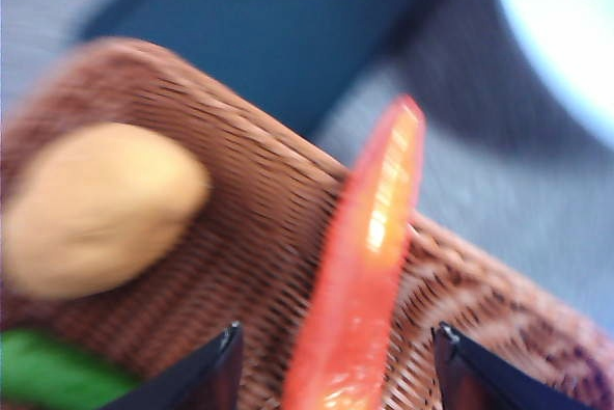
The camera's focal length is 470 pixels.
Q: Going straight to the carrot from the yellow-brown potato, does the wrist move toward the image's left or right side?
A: Right.
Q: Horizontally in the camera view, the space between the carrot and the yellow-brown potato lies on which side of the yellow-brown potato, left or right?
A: Right.
